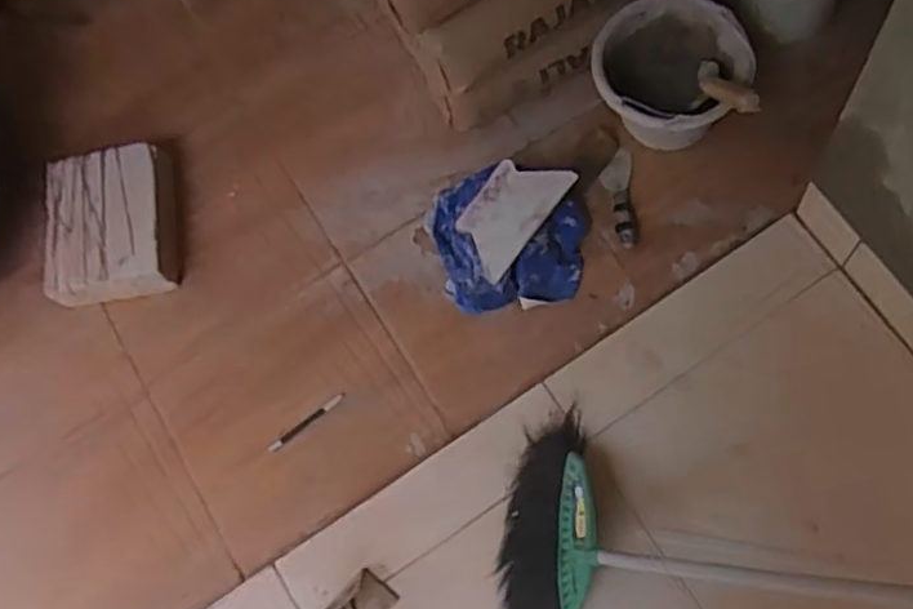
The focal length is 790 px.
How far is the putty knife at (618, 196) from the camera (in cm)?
140.6
